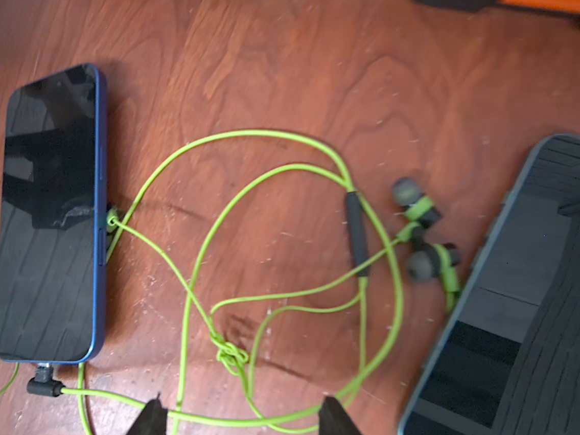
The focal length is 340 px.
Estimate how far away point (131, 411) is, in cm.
17.0
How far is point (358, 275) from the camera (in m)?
0.155
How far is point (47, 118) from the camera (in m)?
0.188
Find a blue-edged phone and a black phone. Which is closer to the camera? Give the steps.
Blue-edged phone: pixel (54, 166), depth ≈ 18.2 cm
Black phone: pixel (552, 356), depth ≈ 13.6 cm
Comparison: 13.6 < 18.2
Answer: black phone
